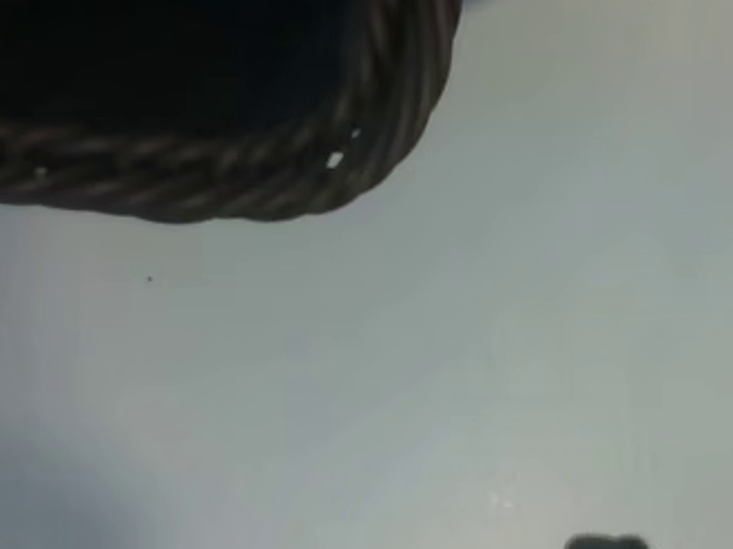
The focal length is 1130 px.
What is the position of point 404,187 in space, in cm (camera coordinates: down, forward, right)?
(-2.2, 28.9, 1.0)

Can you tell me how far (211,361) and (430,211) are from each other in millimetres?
73

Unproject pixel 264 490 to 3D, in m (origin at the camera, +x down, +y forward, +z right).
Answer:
(0.058, 0.309, -0.027)

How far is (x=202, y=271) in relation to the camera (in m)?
0.306

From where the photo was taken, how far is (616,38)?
10.66 inches

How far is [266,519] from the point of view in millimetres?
310

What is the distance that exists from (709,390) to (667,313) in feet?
0.072

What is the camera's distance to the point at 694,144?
0.880ft

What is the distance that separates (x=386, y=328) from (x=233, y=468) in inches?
2.28

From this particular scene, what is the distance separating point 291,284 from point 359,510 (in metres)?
0.063

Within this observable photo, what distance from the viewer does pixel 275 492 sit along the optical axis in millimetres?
308

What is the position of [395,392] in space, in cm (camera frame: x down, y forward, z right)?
(3.1, 29.7, 0.8)

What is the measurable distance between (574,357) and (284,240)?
0.266 feet

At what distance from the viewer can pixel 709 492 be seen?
27.8 centimetres

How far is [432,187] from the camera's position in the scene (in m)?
0.287

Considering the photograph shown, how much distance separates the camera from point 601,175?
0.905ft

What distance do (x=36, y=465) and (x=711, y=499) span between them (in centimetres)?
18.3

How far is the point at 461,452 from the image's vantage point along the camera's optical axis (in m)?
0.294
